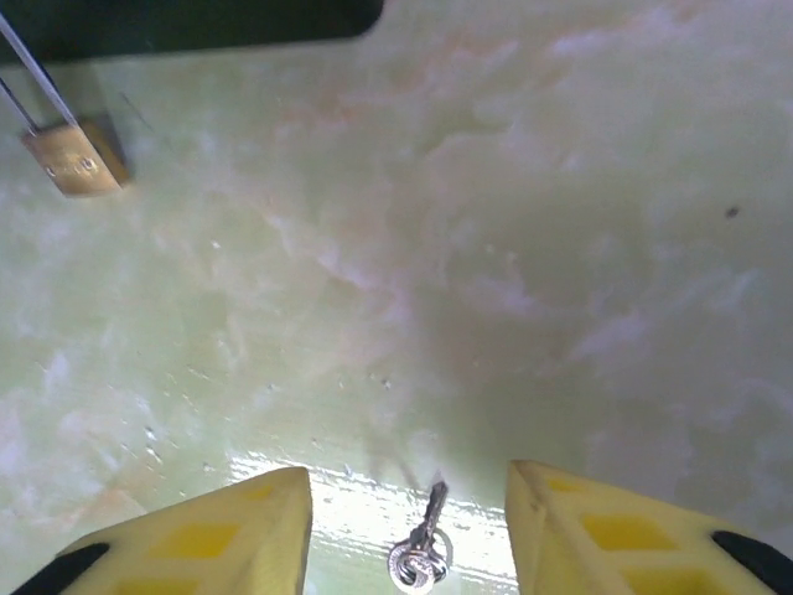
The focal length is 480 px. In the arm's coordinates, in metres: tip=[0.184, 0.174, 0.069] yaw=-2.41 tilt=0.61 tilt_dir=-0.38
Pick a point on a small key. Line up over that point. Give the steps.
Small key: at (425, 552)
Going straight down, the gripper lands at: (465, 435)
Error right in the picture ≈ -0.014 m
Error up in the picture ≈ -0.035 m
Picture right, in the arm's axes = (cos(yaw), sin(yaw)) = (cos(-2.41), sin(-2.41)) = (-0.744, -0.668)
Picture up, in the arm's axes = (-sin(yaw), cos(yaw)) = (0.668, -0.744)
Move = error right × picture right + error up × picture up = -0.014 × (-0.744, -0.668) + (-0.035) × (0.668, -0.744) = (-0.013, 0.035) m
New position = tip + move = (0.184, 0.174) + (-0.013, 0.035) = (0.171, 0.209) m
Distance to move = √((-0.013)² + 0.035²) = 0.037 m
Lined up before the move (within 0.02 m)? 0.037 ≥ 0.02, so no
